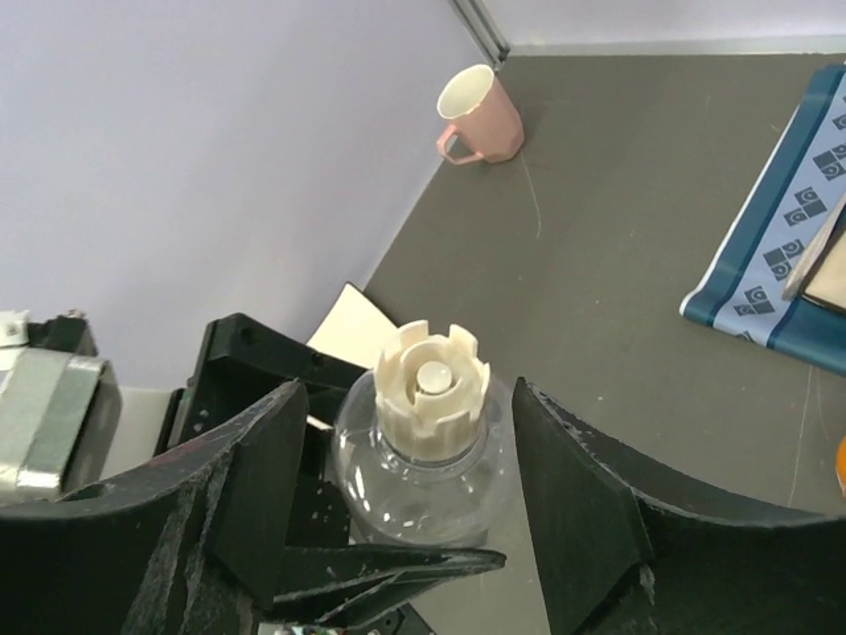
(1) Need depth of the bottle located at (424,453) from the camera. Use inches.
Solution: 6.0 in
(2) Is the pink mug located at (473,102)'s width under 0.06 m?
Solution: No
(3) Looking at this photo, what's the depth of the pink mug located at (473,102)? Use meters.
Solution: 0.668 m
